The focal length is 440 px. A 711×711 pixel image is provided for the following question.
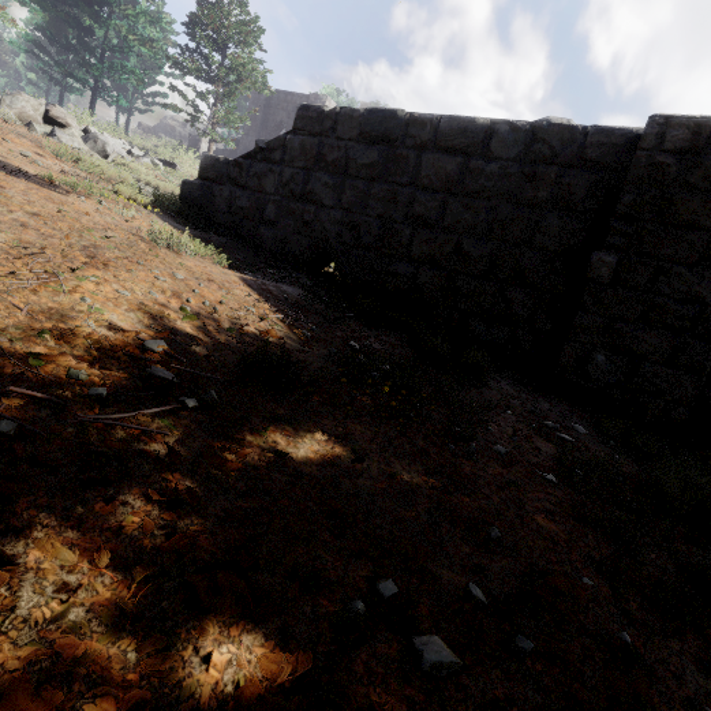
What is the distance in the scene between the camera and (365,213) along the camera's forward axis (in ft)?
20.7

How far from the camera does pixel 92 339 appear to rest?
6.60ft

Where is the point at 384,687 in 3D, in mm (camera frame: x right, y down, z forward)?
(79, 907, 1168)

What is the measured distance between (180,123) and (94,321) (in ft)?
231

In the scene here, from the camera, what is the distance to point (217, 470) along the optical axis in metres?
1.66

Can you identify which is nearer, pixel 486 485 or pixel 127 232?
pixel 486 485

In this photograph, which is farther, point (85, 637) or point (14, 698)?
point (85, 637)

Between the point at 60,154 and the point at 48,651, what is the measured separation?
7.90 meters

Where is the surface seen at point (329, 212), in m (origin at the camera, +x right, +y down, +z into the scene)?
(-0.38, -2.13, 6.58)

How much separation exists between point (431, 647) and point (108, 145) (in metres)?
12.8

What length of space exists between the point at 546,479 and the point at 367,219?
4.63 m

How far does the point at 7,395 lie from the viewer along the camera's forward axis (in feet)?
5.06

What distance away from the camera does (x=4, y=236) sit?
9.08 feet

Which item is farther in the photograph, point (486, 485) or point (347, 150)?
point (347, 150)

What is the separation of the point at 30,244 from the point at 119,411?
71.2 inches

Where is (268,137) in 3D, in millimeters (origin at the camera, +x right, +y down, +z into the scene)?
(-5974, -14942, 30466)

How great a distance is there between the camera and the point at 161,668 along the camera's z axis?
100cm

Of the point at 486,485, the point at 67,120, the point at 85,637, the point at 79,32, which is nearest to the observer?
the point at 85,637

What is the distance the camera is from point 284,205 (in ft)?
22.8

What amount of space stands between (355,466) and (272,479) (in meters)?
0.54

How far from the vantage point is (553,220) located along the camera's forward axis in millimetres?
5133

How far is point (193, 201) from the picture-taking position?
7870 mm

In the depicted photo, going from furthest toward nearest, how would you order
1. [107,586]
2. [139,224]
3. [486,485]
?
[139,224] → [486,485] → [107,586]
